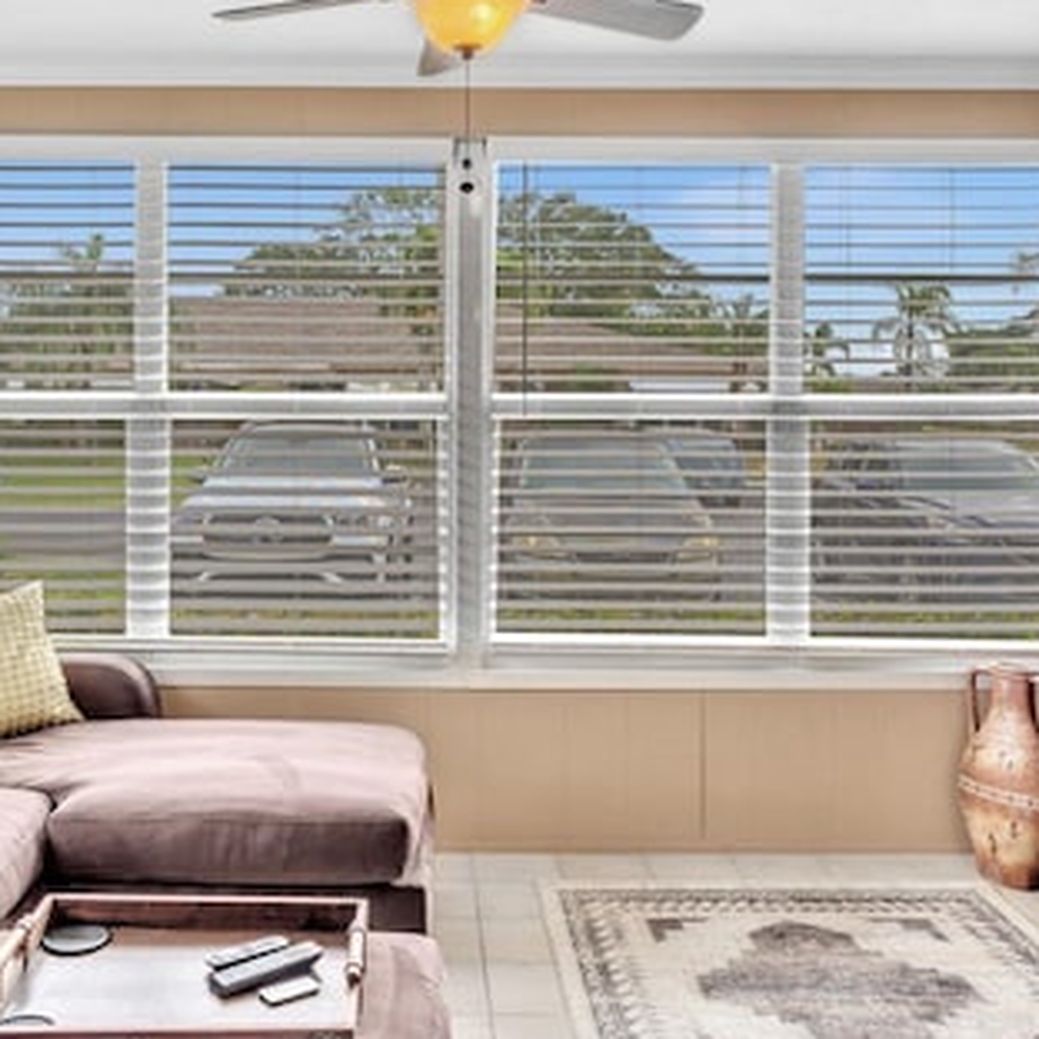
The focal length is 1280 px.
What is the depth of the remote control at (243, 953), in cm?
213.1
